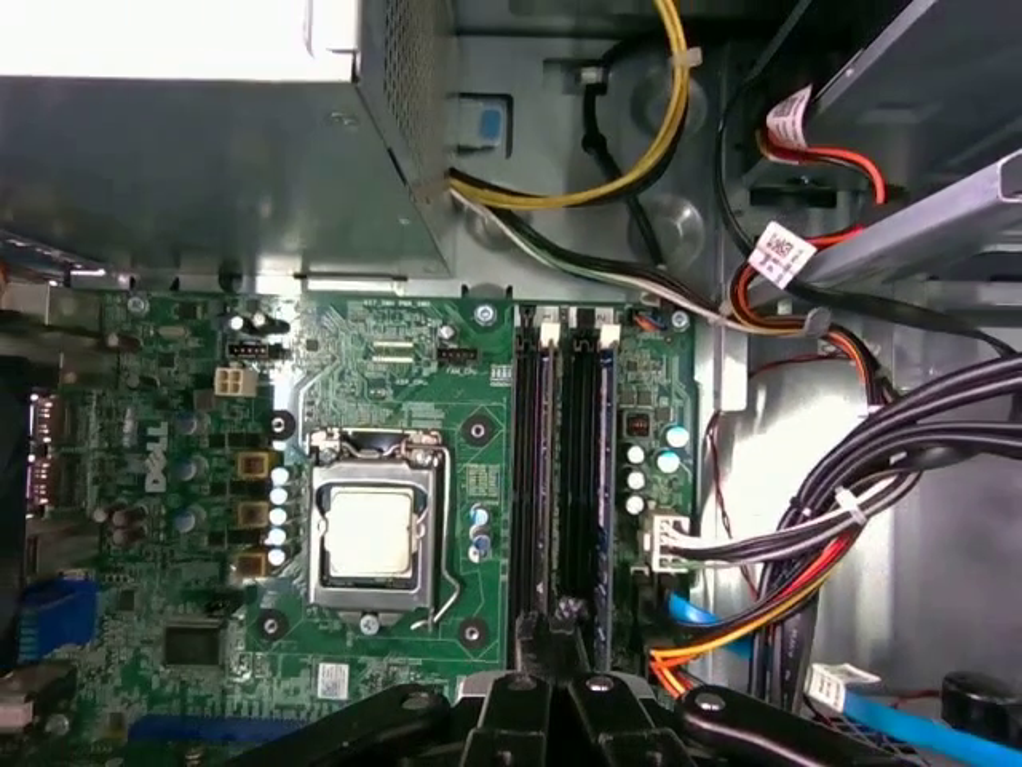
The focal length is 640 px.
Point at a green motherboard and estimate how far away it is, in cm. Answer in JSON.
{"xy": [304, 475], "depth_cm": 23.5}
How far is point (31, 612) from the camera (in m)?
0.208
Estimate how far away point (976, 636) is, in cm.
25.2
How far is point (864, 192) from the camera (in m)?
0.243
